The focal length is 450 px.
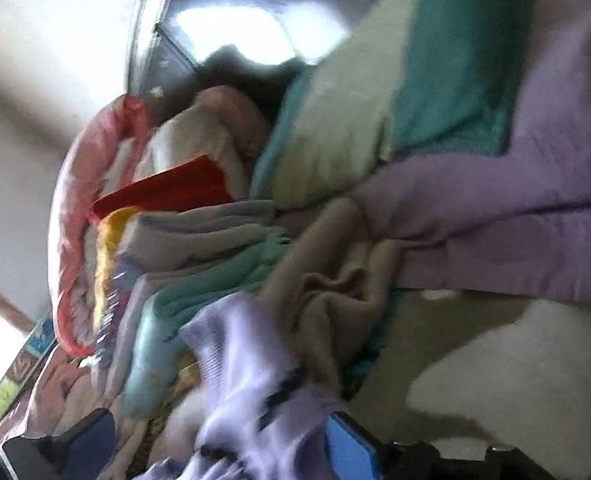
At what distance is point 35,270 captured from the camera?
1.655m

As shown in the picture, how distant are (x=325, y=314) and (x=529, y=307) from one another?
101 mm

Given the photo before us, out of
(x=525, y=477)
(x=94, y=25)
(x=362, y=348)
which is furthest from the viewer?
(x=94, y=25)

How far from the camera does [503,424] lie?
12.7cm

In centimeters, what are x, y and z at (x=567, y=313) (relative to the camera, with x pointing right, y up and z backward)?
(9.8, -2.1, -13.7)

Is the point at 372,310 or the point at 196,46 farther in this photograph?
the point at 196,46

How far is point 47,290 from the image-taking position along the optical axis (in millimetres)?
1658

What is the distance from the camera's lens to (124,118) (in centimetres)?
79.5

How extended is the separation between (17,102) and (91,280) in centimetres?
137.1

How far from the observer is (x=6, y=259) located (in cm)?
161.1

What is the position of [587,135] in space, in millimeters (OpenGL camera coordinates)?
(116, 45, -146)

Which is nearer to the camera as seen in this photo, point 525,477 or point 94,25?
point 525,477

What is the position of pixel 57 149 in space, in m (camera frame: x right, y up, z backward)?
(-1.059, 0.452, -1.815)

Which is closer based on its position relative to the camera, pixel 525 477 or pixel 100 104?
pixel 525 477

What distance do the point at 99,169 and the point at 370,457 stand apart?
839mm

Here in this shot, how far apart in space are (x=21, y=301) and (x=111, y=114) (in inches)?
47.87

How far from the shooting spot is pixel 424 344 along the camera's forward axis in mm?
194

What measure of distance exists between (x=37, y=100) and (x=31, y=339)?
100.0 cm

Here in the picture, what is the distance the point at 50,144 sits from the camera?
180.7 cm

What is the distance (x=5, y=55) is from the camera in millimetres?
1363

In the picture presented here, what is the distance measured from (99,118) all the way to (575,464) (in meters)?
0.909

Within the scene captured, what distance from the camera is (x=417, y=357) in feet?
0.631

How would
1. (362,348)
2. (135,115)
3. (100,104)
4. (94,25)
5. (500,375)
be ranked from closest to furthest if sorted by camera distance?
(500,375)
(362,348)
(135,115)
(94,25)
(100,104)
